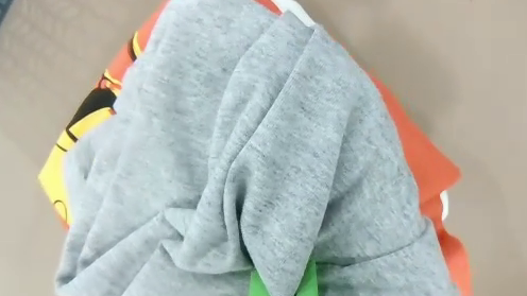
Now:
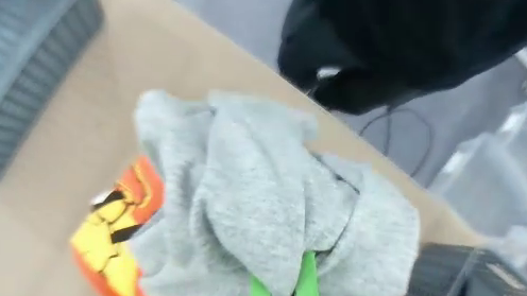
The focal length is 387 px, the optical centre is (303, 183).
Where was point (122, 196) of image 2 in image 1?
[110, 100]
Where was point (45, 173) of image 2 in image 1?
[31, 61]
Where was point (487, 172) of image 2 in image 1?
out of view
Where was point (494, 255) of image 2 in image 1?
out of view
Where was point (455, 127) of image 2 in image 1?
out of view
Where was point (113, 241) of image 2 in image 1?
hidden
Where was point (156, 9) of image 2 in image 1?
out of view
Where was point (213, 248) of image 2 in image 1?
moved
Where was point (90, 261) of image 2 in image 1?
[61, 217]
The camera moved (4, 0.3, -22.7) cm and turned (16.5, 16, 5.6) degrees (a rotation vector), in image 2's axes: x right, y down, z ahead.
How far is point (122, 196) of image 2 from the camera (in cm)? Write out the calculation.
Same point in image 1: (110, 100)
Lens distortion: too large to triangulate
Depth ≈ 37.7 cm
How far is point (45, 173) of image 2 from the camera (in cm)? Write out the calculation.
Same point in image 1: (31, 61)
Lens distortion: too large to triangulate
Depth ≈ 42.3 cm
